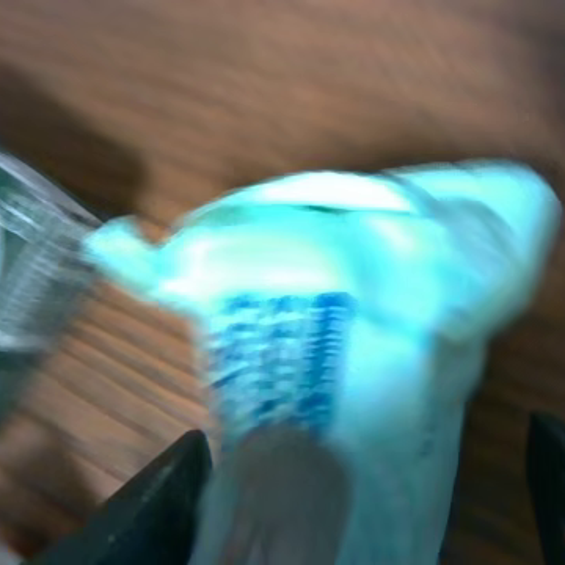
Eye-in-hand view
**Do you know how far the fingertips are from the mint packet seen at x=360, y=298? (in cm) Number only.**
3.8

